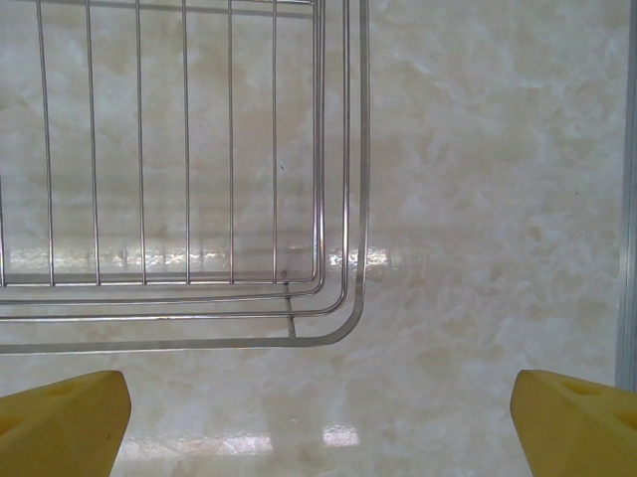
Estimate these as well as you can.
Taking depth into account, the point at (x=8, y=327) and the point at (x=29, y=362) are 2.9 cm apart.
The estimated depth of the point at (x=367, y=100) from the camera is 30.2 cm.
Relative to the camera, the point at (x=488, y=131) sits at a depth of 31.5 cm.
